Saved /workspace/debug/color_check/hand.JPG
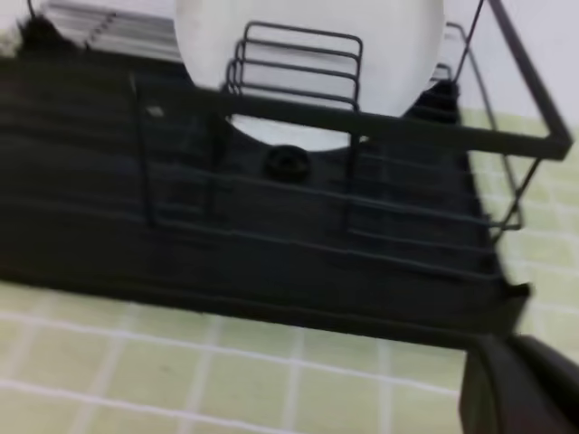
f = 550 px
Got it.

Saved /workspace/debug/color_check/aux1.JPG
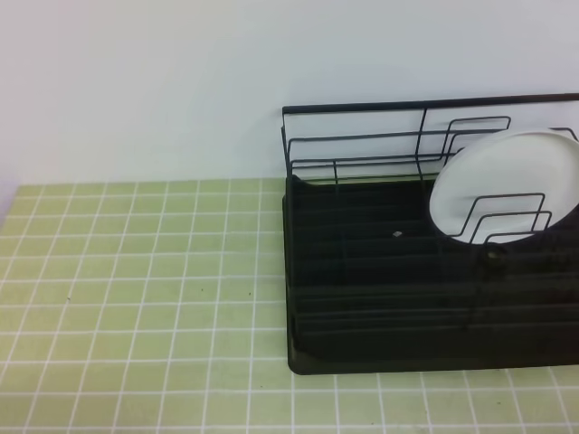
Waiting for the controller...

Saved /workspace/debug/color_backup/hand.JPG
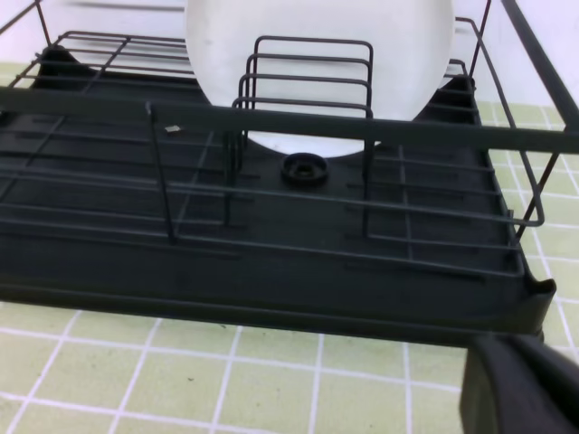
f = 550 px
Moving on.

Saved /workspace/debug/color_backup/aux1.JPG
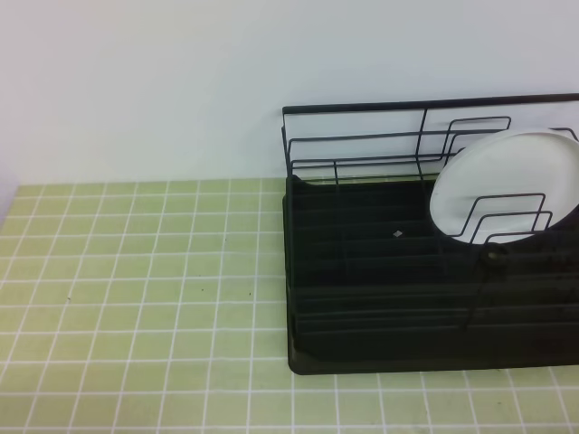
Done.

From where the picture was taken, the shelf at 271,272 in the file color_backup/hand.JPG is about 14.2 in away.
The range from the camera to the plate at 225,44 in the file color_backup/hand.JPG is 15.2 in.
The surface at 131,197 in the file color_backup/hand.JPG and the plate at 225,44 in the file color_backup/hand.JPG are 5.1 in apart.
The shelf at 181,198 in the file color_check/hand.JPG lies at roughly 15.5 in from the camera.
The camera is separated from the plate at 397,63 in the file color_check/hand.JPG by 15.2 in.
